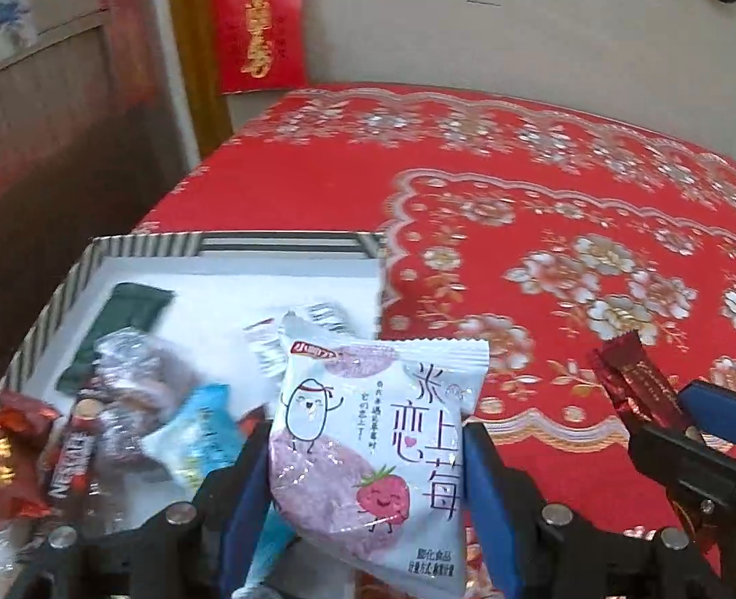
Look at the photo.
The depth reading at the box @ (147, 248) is 0.27 meters.
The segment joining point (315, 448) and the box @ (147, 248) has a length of 0.24 meters.
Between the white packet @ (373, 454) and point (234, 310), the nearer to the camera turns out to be the white packet @ (373, 454).
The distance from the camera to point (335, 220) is 0.34 meters.
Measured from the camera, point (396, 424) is 0.11 meters away.
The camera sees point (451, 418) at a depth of 0.11 meters.
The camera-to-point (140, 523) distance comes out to 0.16 meters.
